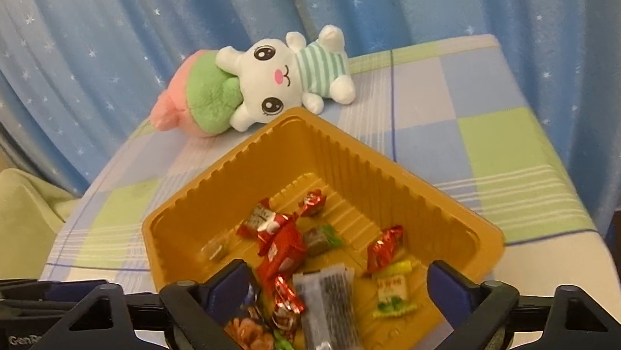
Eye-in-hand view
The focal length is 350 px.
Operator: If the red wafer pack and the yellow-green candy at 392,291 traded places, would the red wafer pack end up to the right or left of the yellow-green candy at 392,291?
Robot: right
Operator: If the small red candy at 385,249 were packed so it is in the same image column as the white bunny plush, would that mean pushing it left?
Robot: yes
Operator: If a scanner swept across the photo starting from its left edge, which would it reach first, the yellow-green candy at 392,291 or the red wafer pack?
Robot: the red wafer pack
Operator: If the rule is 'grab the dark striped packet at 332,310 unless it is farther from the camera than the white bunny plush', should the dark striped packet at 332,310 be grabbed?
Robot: yes
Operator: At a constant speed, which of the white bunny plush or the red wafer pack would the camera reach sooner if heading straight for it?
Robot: the red wafer pack
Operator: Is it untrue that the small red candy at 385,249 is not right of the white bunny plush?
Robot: yes
